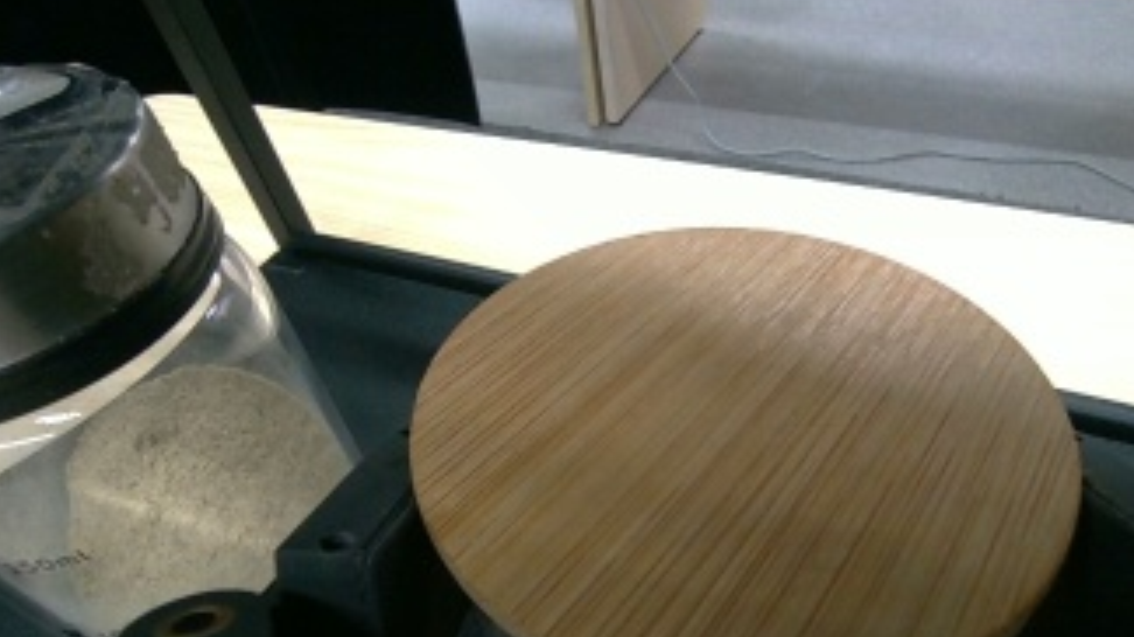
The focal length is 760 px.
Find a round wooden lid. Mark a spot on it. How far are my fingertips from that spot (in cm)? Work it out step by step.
Where the fingertips would meet: at (717, 450), depth ≈ 11.2 cm
Round wooden lid: at (747, 460), depth ≈ 6.3 cm
Ahead = object depth - fingertip depth = 6.3 - 11.2 = -4.9 cm
Right of the fingertips ≈ -0.1 cm
Down from the fingertips ≈ -0.2 cm
Straight-line distance = √(ahead² + right² + down²) = √((-4.9)² + (-0.1)² + (-0.2)²) = 4.9 cm
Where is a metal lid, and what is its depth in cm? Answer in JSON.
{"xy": [68, 225], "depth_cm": 8.6}
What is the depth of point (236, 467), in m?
0.116
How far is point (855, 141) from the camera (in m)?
1.573
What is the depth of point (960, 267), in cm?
25.3
